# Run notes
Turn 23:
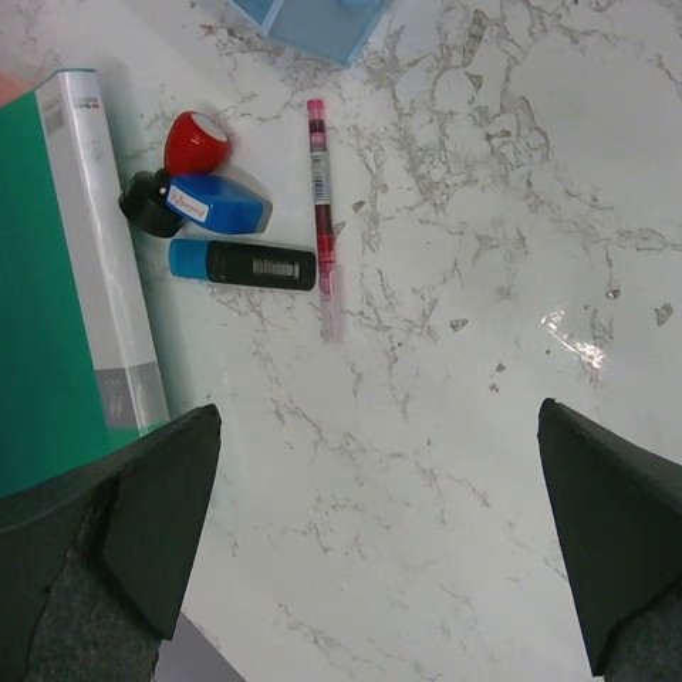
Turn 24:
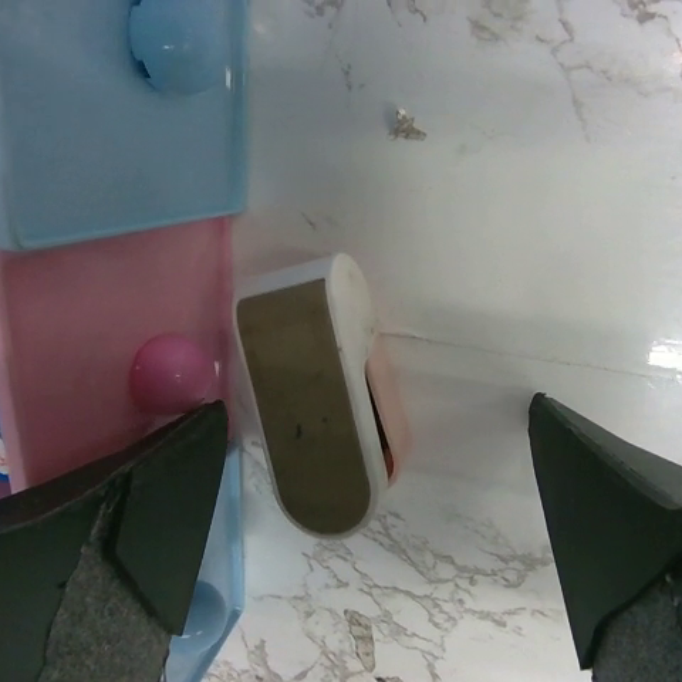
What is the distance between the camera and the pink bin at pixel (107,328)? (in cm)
Roughly 11.7 cm
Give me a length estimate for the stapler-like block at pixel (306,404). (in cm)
Roughly 6.1 cm
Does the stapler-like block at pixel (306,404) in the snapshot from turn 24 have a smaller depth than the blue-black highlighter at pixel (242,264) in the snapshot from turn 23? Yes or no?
Yes
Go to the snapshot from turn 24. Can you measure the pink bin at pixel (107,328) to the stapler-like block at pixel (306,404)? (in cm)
Roughly 4.5 cm
